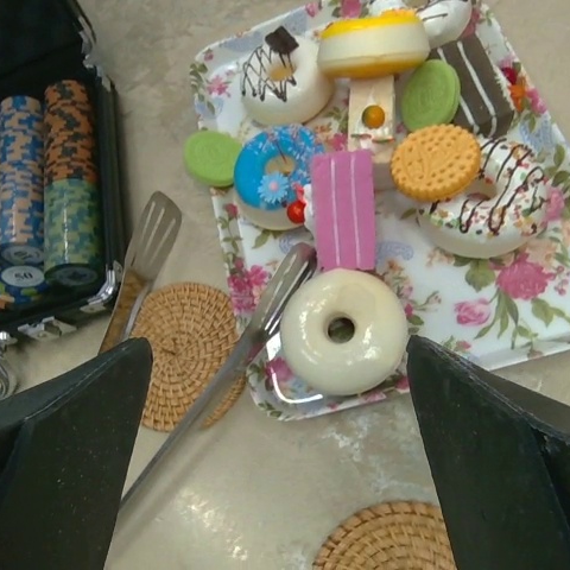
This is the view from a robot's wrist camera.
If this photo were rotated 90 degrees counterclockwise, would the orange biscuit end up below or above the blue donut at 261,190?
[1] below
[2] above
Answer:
[2] above
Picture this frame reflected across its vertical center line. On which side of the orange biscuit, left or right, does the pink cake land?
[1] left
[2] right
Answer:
[2] right
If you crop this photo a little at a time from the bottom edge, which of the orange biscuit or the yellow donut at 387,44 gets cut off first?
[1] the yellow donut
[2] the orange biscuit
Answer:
[2] the orange biscuit
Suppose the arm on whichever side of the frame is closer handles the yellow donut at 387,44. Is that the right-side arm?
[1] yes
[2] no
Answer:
[1] yes
